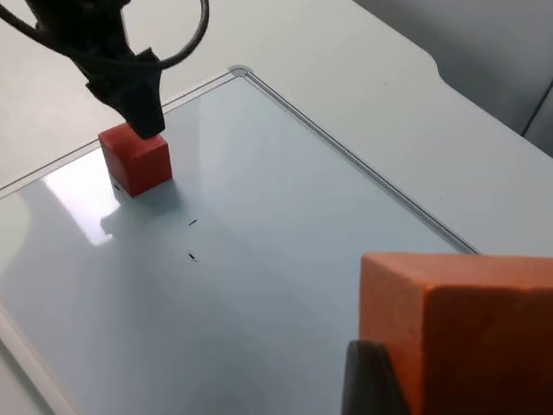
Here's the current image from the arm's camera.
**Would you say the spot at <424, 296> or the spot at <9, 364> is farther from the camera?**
That would be the spot at <9, 364>.

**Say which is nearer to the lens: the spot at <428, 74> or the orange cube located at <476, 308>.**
The orange cube located at <476, 308> is closest.

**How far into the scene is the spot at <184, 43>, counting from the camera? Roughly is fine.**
Depth: 77 cm.

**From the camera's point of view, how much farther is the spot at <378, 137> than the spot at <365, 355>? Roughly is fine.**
Around 59 cm, I think.

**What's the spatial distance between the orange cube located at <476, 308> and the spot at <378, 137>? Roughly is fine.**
Around 62 cm, point to point.

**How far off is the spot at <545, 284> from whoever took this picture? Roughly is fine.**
Its depth is about 9 cm.

